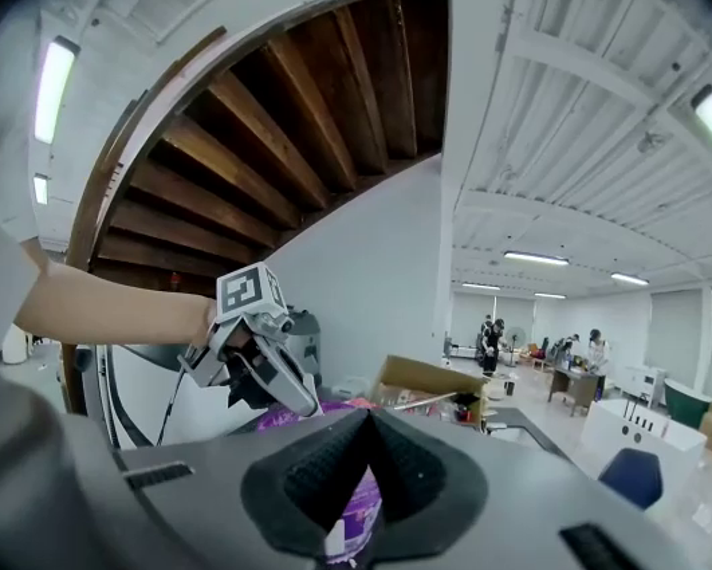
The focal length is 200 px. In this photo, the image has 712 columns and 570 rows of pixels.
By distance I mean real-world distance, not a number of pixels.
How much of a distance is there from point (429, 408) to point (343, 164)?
5.067 ft

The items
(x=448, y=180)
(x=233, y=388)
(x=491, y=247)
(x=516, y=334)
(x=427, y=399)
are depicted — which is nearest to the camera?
(x=233, y=388)

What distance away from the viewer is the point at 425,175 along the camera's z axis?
5.065 feet

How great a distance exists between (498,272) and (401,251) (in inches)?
161.22

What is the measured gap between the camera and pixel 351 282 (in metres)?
1.567

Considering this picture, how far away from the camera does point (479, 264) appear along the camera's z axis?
13.025ft

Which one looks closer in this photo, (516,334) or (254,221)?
(254,221)

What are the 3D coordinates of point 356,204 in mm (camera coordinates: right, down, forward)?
(-4, -658, 1616)

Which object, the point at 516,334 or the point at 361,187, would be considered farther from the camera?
the point at 516,334

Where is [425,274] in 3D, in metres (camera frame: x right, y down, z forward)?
(0.525, -0.087, 1.479)

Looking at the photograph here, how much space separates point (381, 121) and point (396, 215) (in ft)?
2.250

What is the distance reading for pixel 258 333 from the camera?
20.2cm

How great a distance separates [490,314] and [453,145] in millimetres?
4758

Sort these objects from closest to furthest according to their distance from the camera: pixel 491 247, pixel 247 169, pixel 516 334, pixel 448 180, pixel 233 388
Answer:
pixel 233 388, pixel 247 169, pixel 448 180, pixel 491 247, pixel 516 334

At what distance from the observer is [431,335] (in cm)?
142.3

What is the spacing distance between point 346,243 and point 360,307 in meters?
0.521

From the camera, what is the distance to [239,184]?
1.047m

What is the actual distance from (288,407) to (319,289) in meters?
1.452

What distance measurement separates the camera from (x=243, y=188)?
108.0 centimetres

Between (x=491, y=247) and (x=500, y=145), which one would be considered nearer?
(x=500, y=145)

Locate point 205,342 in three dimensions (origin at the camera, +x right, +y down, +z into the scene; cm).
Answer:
(-16.4, 5.8, 18.8)

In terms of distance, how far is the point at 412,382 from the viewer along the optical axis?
96.0 centimetres

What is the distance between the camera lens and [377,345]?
1.477 m
